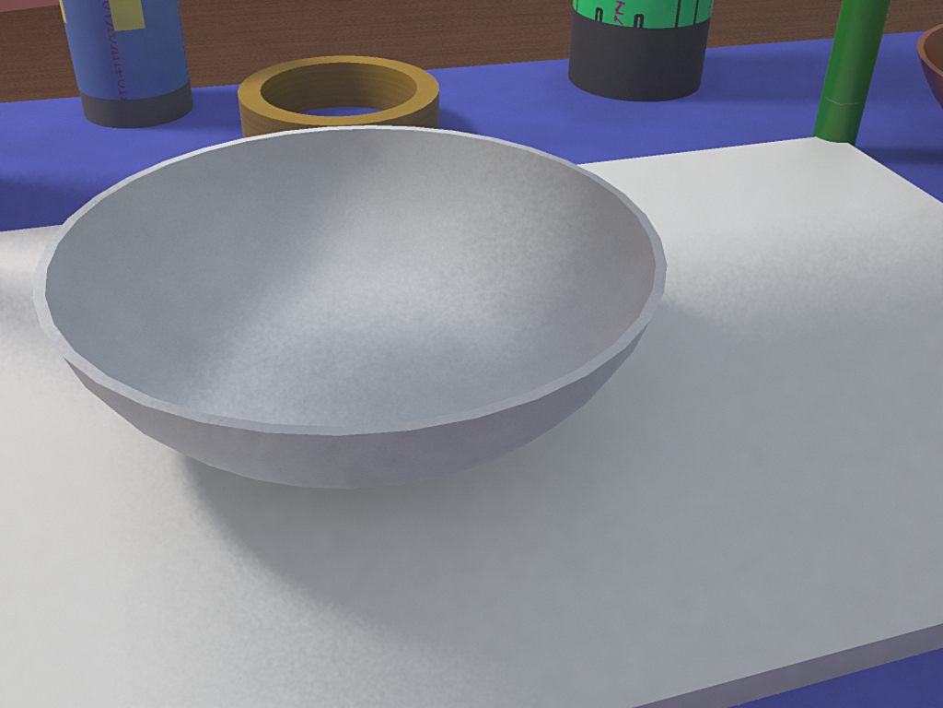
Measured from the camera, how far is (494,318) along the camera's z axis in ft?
1.057

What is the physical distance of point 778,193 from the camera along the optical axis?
0.421m

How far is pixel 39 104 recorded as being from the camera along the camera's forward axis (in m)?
0.519

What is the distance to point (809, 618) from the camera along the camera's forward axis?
0.230 metres

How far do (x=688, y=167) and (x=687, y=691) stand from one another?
28.2 cm

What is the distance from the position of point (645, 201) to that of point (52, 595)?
0.908ft

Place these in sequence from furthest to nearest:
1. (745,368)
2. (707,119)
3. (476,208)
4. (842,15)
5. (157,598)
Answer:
(707,119)
(842,15)
(476,208)
(745,368)
(157,598)

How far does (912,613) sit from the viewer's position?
23.2cm

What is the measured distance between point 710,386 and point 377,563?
0.404 feet

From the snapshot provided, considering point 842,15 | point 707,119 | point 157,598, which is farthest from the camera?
point 707,119

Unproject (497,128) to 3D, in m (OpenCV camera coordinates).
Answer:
(0.013, -0.115, 0.502)

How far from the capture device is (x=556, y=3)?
2900 millimetres

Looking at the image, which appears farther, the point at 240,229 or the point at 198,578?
the point at 240,229

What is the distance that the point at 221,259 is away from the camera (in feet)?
1.067

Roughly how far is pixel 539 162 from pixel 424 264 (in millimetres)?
52

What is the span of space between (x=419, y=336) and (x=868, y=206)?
213mm

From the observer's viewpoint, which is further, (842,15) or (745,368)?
(842,15)

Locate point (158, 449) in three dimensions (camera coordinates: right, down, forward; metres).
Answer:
(-0.088, 0.027, 0.276)

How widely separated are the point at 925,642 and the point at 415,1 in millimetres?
2893

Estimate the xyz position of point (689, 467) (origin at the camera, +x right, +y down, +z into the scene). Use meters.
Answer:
(0.061, 0.032, 0.273)

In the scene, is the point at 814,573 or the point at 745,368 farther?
the point at 745,368

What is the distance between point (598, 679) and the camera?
21.5 centimetres

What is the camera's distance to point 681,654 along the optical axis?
221 millimetres
